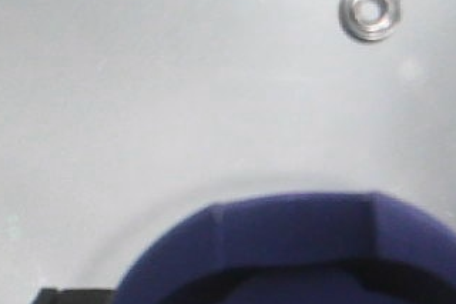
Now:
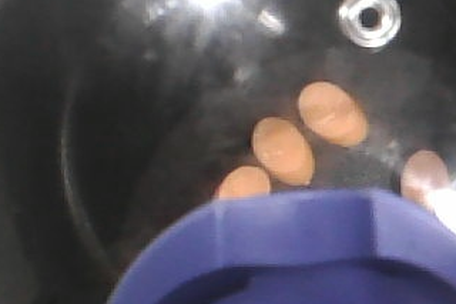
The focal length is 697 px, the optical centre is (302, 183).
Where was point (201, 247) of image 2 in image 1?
moved
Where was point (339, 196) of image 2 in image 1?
moved
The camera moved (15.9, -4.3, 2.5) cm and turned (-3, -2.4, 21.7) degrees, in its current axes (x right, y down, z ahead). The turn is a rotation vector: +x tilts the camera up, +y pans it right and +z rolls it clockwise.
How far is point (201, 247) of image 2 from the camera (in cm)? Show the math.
Same point in image 1: it moved, so can't triangulate
Depth ≈ 8.0 cm
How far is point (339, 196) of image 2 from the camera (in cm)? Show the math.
Same point in image 1: it moved, so can't triangulate
Depth ≈ 8.0 cm
